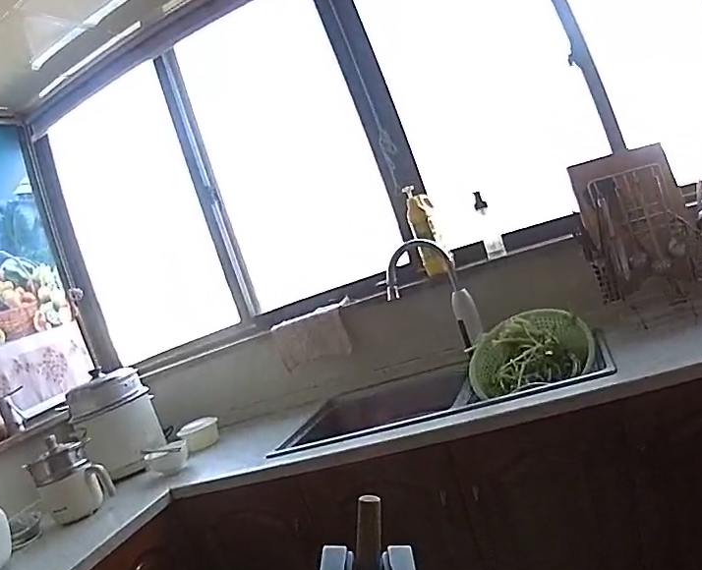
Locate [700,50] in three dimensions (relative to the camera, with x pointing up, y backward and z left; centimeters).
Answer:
(76.8, -152.9, -103.3)

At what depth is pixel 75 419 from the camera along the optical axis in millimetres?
1677

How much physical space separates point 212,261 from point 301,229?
0.357 m

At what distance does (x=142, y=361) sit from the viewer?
87.29 inches

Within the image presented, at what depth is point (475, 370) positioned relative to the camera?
4.644 feet

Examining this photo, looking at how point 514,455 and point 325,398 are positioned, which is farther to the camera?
point 325,398

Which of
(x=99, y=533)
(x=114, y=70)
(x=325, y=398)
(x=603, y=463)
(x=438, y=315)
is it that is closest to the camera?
(x=603, y=463)

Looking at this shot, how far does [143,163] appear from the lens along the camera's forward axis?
2.187m

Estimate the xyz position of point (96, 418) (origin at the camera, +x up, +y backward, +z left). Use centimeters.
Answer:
(-36.9, -165.2, 75.6)

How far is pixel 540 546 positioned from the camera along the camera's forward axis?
112.8 centimetres

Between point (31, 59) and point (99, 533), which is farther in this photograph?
point (31, 59)

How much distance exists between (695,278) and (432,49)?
1.050 metres

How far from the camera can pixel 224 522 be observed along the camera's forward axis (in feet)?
4.452

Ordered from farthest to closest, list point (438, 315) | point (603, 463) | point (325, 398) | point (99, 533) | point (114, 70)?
point (114, 70) → point (325, 398) → point (438, 315) → point (99, 533) → point (603, 463)

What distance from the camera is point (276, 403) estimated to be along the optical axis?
1899 mm

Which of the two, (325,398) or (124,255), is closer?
(325,398)

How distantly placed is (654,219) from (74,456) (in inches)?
61.28

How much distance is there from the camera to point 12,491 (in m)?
1.493

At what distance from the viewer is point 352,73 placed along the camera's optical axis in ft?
6.222

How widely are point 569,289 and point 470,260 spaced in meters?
0.303

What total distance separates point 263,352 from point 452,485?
89.9 centimetres

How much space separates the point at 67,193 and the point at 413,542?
6.432 ft

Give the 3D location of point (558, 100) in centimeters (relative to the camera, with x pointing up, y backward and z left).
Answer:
(58.1, -171.3, -61.7)
